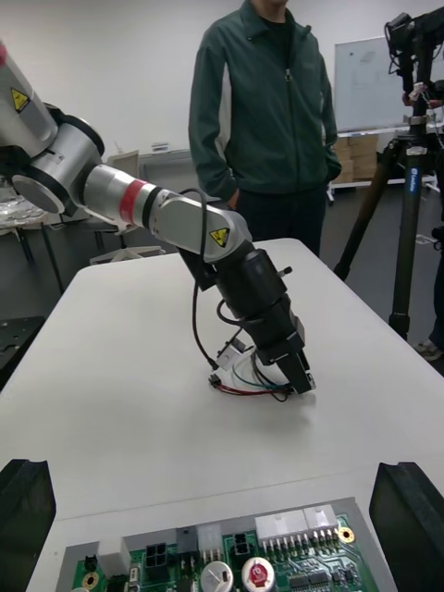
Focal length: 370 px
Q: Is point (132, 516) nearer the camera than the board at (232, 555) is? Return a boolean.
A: False
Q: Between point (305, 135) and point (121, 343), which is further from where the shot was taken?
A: Point (305, 135) is farther.
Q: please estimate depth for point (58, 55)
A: I'd estimate 3935 mm.
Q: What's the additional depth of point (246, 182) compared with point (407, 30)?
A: Estimated 343 mm.
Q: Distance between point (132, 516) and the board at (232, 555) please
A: Best guess: 232 mm.
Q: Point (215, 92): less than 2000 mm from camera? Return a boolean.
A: True
